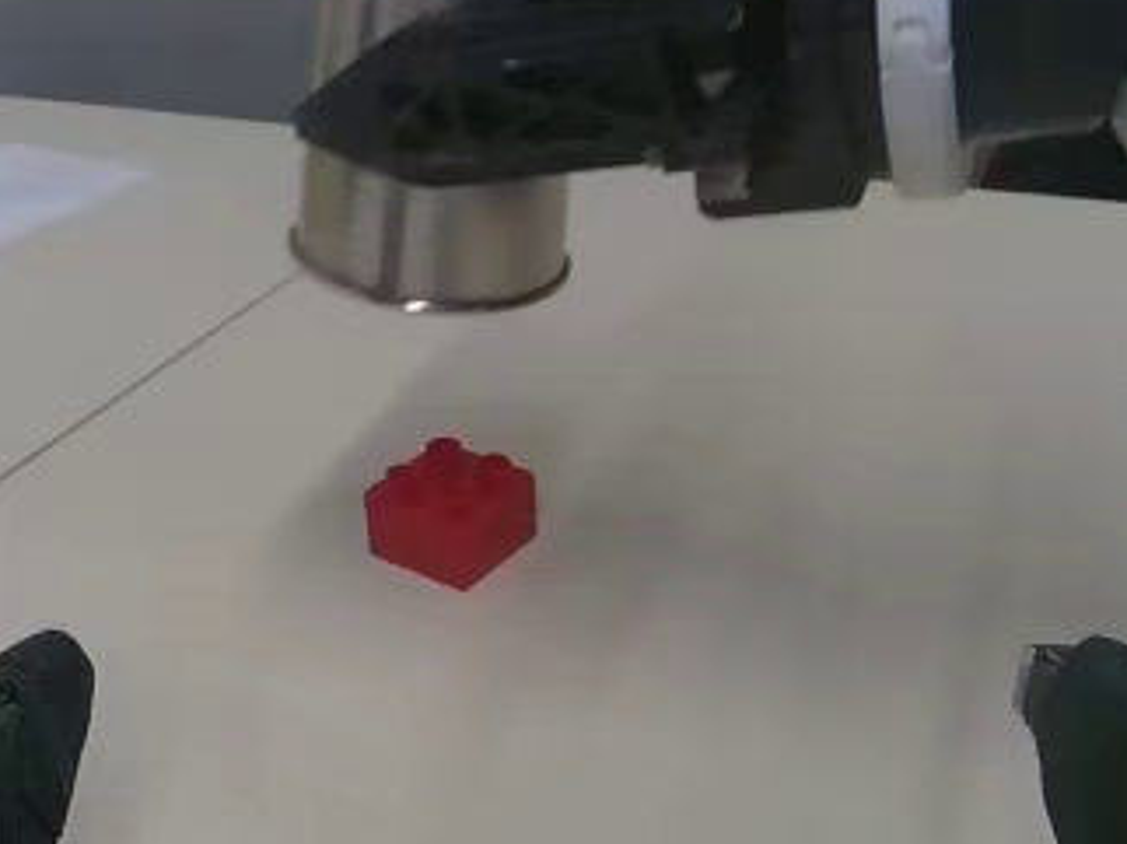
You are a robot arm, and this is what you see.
true width of the studded red block: 4 cm
sensor-to-studded red block distance: 34 cm
